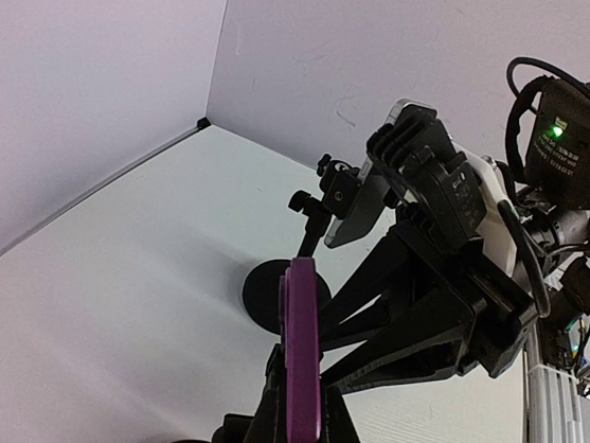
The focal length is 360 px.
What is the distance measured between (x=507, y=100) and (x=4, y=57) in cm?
73.8

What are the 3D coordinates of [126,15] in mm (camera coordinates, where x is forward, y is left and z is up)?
(423, 243, 295)

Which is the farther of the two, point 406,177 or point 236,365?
point 236,365

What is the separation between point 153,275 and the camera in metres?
0.422

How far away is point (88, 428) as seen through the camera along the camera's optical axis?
26.3 cm

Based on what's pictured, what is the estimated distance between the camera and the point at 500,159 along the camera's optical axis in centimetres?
58.6

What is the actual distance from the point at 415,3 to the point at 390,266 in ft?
1.754

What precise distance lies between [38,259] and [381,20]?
0.643m

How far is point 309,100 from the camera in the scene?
0.675m

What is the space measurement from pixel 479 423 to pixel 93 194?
0.627 meters

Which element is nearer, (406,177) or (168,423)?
(406,177)

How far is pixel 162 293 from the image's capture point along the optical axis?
1.337 ft

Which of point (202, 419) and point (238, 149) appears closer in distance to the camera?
point (202, 419)

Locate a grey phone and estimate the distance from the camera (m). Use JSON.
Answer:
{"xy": [358, 198], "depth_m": 0.289}

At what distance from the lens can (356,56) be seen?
1.962 feet

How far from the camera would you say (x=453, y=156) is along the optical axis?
0.362 ft

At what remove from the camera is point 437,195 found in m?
0.111

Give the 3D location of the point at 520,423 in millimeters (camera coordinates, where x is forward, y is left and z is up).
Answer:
(365, -299, -270)
